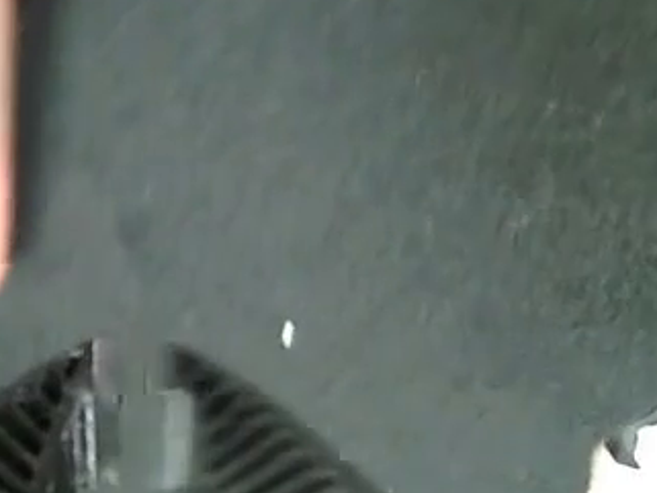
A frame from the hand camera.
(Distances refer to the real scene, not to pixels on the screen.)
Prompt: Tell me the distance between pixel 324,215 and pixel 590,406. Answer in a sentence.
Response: They're about 0.087 m apart.

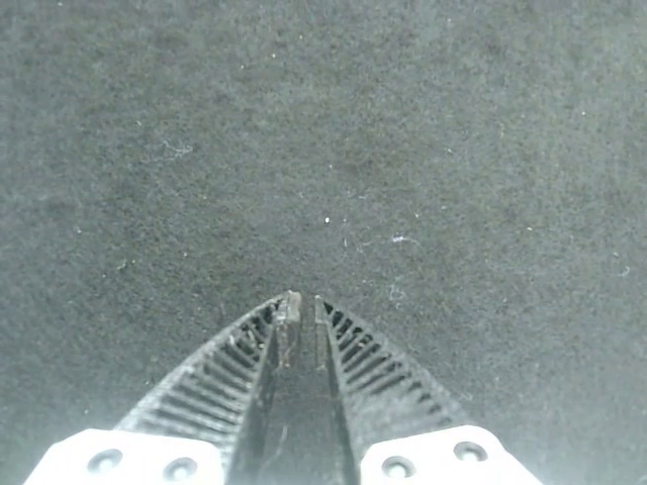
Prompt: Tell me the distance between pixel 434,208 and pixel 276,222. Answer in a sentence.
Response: They're about 0.054 m apart.

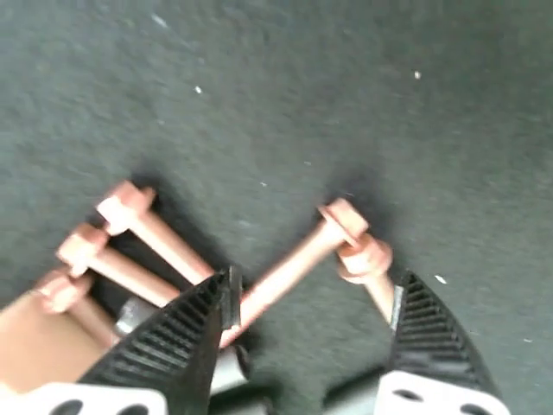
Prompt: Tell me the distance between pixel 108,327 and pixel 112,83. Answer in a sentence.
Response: They're about 0.101 m apart.

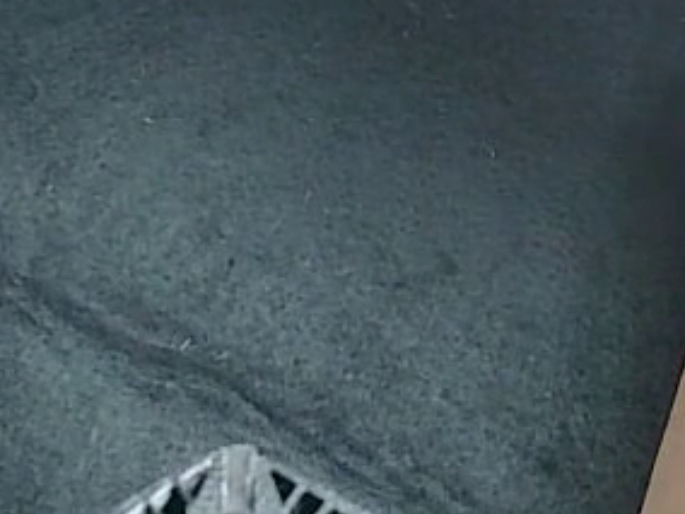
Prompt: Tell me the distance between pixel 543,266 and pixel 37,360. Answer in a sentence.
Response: They're about 0.124 m apart.

